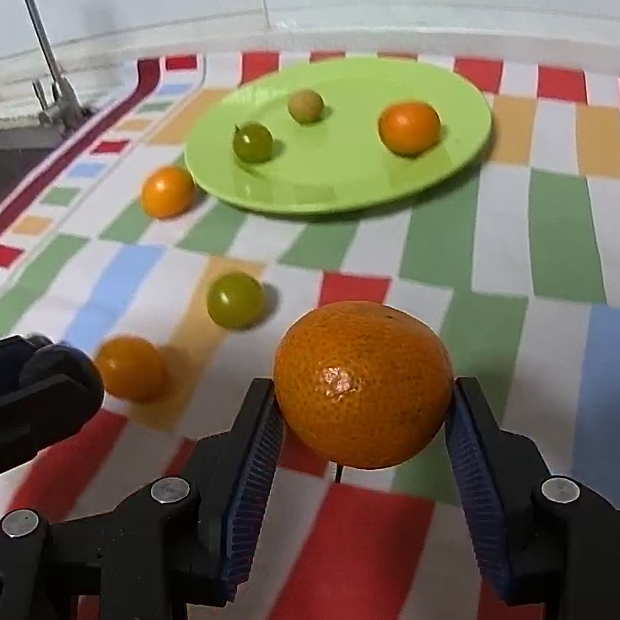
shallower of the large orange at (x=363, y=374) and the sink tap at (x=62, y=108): the large orange
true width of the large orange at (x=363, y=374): 4 centimeters
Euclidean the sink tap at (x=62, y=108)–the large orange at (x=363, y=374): 52 centimeters
